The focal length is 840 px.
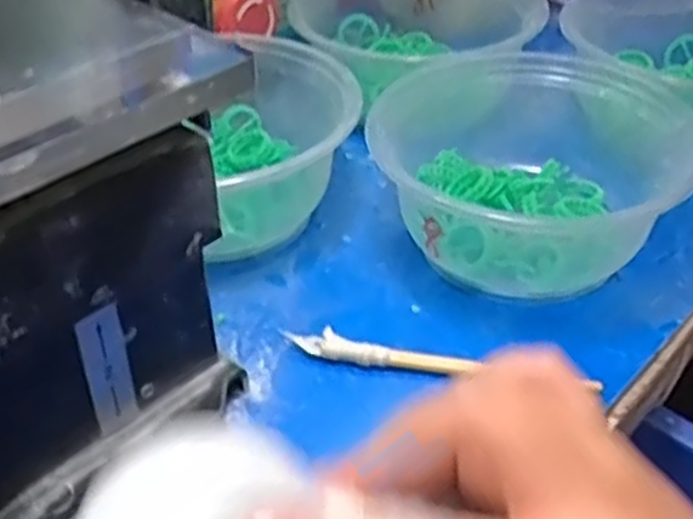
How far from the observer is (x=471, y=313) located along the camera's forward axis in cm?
35.1

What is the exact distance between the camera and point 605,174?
39.5 centimetres

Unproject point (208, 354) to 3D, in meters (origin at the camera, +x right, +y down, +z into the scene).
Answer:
(-0.050, 0.035, 0.304)

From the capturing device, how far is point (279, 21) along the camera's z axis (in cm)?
44.5

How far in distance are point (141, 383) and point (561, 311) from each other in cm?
17.4

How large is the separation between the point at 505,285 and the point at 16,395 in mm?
198

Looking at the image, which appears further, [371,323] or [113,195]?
[371,323]

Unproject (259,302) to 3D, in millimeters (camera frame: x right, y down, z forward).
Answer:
(-37, 18, 355)

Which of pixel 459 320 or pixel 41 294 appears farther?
pixel 459 320

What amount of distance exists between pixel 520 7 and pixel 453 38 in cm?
5.7

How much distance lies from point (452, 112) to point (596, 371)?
0.493 ft

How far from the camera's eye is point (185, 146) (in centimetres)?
24.6

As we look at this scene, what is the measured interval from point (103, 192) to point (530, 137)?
0.25 metres

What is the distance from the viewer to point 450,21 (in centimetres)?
52.3

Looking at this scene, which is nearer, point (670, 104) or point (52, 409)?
point (52, 409)

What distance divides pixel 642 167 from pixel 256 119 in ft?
0.61

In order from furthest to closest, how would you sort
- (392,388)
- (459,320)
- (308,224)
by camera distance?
1. (308,224)
2. (459,320)
3. (392,388)

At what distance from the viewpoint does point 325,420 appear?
30.6cm

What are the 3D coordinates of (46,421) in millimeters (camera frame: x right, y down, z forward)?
(-92, 50, 258)

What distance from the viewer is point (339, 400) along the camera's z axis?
0.31 metres

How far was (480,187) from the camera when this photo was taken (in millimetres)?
369

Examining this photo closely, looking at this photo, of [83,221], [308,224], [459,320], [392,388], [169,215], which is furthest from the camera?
[308,224]

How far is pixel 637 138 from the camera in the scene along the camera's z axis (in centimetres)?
37.8
